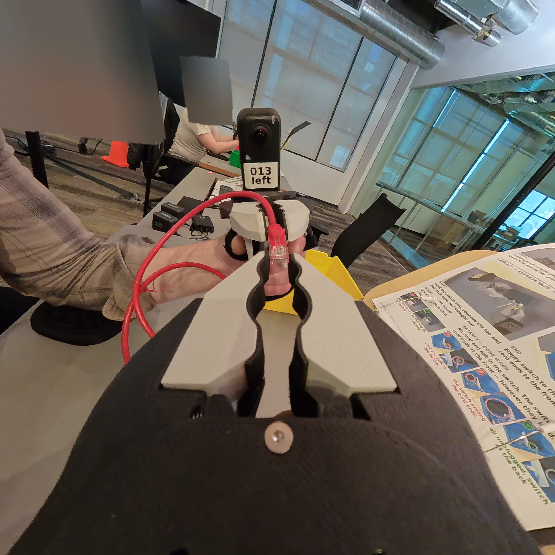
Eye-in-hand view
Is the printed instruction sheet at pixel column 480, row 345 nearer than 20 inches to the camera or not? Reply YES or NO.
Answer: YES
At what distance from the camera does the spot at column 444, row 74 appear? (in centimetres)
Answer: 354.9 centimetres
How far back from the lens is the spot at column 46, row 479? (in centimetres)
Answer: 23.9 centimetres
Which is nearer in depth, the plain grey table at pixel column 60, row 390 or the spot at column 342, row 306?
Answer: The spot at column 342, row 306
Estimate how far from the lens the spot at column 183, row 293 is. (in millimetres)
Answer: 353 millimetres
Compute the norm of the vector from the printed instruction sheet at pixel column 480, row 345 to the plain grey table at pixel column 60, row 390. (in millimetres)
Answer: 541 millimetres
